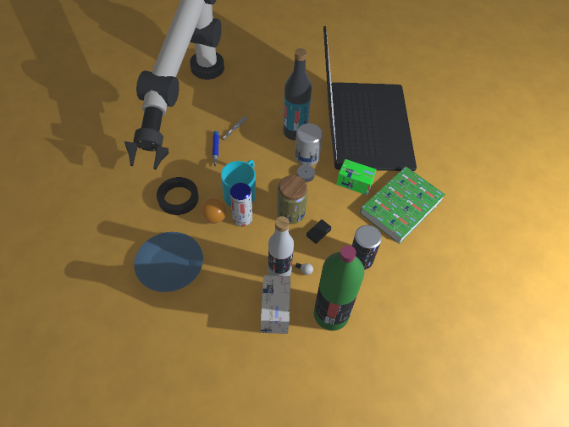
<question>Tell me which of pixel <321, 318> and the book seen at <402, 204> sits nearer to the lens. Return JSON.</question>
<answer>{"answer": "pixel <321, 318>"}</answer>
<question>what depth is the mug seen at <238, 175> at
[feet] Return JSON.</question>
<answer>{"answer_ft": 4.7}</answer>
<question>Measured from the camera, is the laptop seen at <368, 124> farther than pixel <148, 130>? Return JSON.</question>
<answer>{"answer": true}</answer>
<question>Depth estimate for the box seen at <356, 177>, please. [feet] Return JSON.</question>
<answer>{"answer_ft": 4.7}</answer>
<question>farther from camera: pixel <312, 247> than pixel <218, 109>? Return JSON.</question>
<answer>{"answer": false}</answer>
